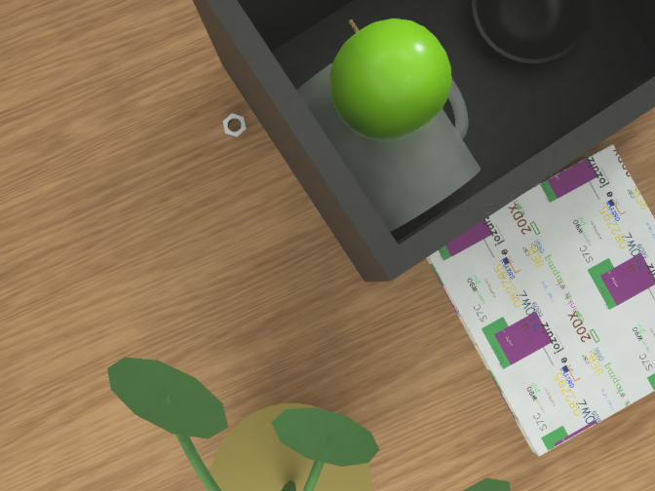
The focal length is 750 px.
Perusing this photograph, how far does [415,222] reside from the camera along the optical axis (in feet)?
1.878

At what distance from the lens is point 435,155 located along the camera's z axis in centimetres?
48.1

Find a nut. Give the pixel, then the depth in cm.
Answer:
(240, 131), 56.9 cm

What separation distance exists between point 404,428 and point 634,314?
0.193 meters

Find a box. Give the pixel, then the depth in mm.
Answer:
(575, 301), 553 mm

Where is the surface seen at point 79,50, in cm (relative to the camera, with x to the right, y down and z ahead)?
(-19.0, -15.0, 58.0)

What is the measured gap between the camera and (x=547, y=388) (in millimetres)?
549

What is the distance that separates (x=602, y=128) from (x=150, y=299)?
355mm

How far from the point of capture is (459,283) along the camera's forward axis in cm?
55.3

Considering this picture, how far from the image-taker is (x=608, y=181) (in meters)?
0.558

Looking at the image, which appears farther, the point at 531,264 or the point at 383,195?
the point at 531,264

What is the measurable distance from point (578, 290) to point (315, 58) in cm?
26.6

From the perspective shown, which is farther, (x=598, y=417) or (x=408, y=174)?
(x=598, y=417)

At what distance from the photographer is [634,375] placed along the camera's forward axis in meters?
0.550

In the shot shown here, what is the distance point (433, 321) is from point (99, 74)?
0.318 meters

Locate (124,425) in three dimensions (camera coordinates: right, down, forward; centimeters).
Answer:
(-15.2, 13.5, 56.6)

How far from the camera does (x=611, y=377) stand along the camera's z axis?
1.805 ft

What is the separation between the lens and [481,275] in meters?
0.553
